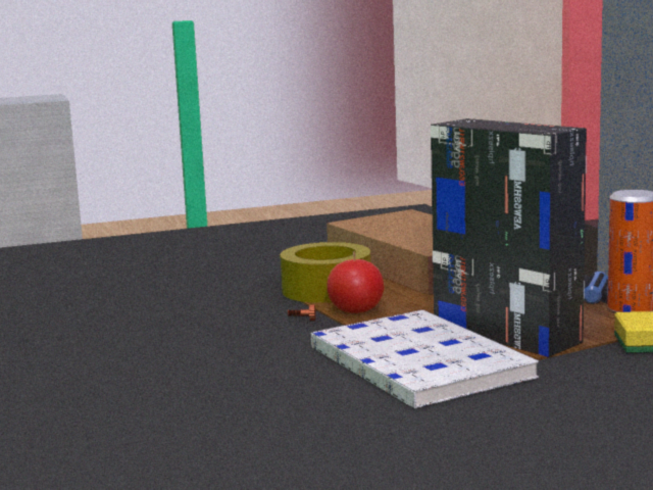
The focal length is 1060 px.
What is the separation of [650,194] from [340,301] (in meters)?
0.36

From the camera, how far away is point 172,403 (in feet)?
3.21

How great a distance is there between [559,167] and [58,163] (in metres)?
1.36

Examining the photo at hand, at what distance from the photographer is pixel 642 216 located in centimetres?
113.7

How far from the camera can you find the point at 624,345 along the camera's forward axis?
105.9 cm

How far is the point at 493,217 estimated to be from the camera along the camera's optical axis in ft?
3.51

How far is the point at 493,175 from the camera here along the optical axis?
41.77 inches

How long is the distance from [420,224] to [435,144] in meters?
0.34

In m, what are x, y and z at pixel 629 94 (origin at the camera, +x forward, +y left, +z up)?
(1.834, -0.525, 0.261)

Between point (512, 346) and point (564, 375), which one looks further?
point (512, 346)

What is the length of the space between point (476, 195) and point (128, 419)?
411 millimetres

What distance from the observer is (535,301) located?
1.05 metres

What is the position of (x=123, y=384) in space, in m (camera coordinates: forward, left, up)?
(1.035, 0.196, -0.135)

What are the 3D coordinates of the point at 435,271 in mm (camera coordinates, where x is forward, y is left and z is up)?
(1147, -118, -28)

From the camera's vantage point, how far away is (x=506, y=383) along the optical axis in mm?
984

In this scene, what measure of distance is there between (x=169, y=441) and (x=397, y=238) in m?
0.55

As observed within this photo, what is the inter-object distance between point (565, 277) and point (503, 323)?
8.2 centimetres

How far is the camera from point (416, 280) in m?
1.30

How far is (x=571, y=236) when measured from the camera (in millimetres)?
1047
